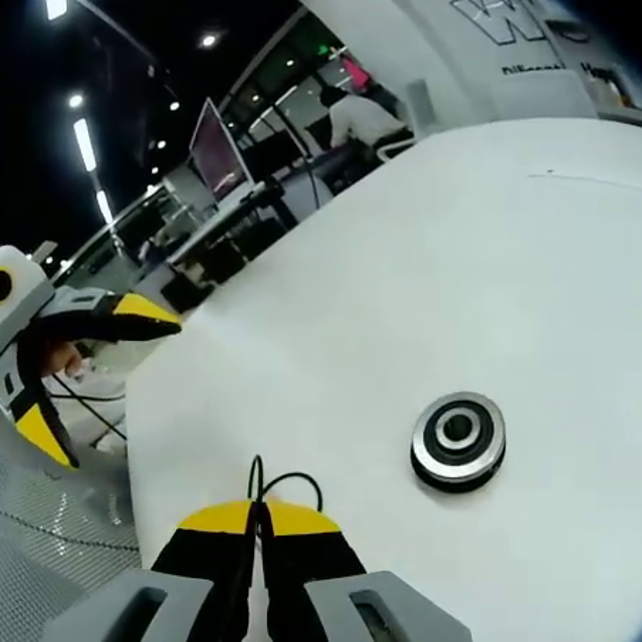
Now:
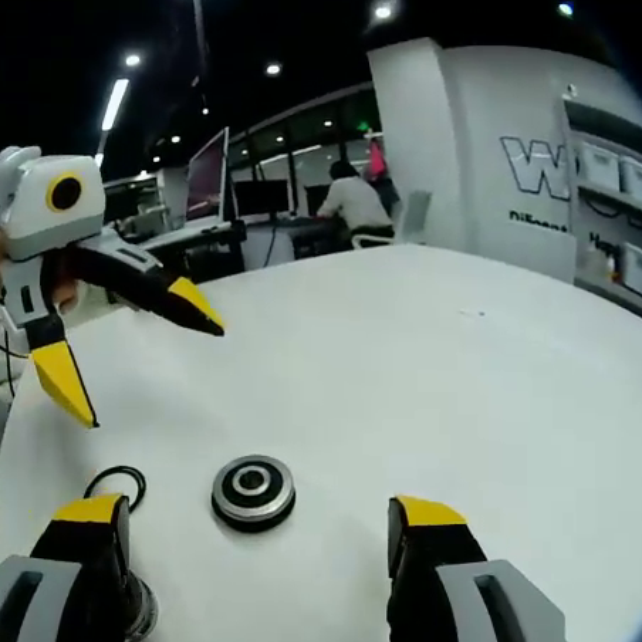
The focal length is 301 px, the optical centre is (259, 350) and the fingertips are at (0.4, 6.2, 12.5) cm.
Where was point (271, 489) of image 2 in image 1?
[483, 436]
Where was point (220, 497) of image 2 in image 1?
[424, 456]
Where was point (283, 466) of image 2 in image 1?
[490, 402]
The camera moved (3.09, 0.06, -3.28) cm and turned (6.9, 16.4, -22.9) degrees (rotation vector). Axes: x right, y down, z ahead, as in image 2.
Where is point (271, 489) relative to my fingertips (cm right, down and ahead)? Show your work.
Match in image 1: (483, 436)
Lens distortion: too large to triangulate
Estimated depth ~ 13.7 cm
Right of the camera ~ 0.6 cm
Down from the camera ~ 6.9 cm
From the fingertips = (right, down, depth) - fingertips = (0.6, 6.9, 13.7) - (0.4, 6.2, 12.5) = (0.2, 0.7, 1.2) cm
Is that point where the fingertips would close? maybe
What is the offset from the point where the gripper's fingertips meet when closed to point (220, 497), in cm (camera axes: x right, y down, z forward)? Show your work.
Match in image 1: (424, 456)
Lens distortion: too large to triangulate
Estimated depth ~ 13.5 cm
Right of the camera ~ -1.9 cm
Down from the camera ~ 7.3 cm
From the fingertips = (right, down, depth) - fingertips = (-1.9, 7.3, 13.5) - (0.4, 6.2, 12.5) = (-2.3, 1.1, 1.0) cm
Is that point where the fingertips would close? maybe
